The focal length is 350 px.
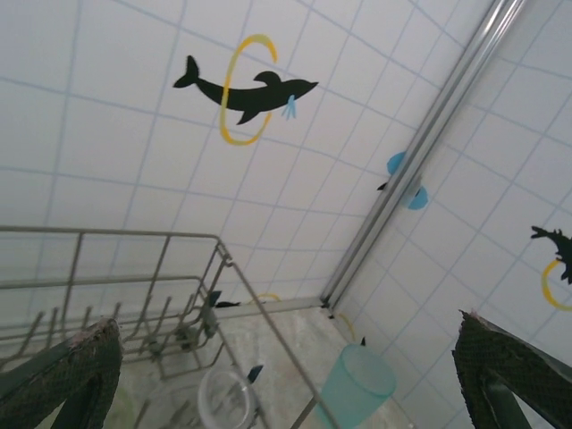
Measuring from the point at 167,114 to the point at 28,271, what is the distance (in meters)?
0.24

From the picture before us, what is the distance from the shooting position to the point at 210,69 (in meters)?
0.37

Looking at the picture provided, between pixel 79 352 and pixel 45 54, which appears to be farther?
pixel 45 54

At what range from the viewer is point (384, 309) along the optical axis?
66.4 cm

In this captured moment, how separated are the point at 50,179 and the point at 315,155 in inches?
13.06

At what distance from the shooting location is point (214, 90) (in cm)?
38.8

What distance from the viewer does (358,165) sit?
0.58 m

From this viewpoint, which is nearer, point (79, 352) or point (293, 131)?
point (79, 352)

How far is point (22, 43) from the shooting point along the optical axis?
0.929 feet

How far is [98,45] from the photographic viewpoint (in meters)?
0.31

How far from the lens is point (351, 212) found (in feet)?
2.10

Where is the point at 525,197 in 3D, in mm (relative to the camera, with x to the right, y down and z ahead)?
(346, -28, 500)

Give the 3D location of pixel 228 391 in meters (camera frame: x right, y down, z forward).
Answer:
(-0.048, 0.149, 0.296)

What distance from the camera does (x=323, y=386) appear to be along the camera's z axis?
1.551 ft

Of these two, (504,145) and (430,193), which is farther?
(430,193)

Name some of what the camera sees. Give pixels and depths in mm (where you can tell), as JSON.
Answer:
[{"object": "light blue cup", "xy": [358, 383], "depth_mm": 408}, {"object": "clear cup", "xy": [223, 398]}]

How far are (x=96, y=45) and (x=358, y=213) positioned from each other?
484 millimetres

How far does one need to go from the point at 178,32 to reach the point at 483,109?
470 millimetres
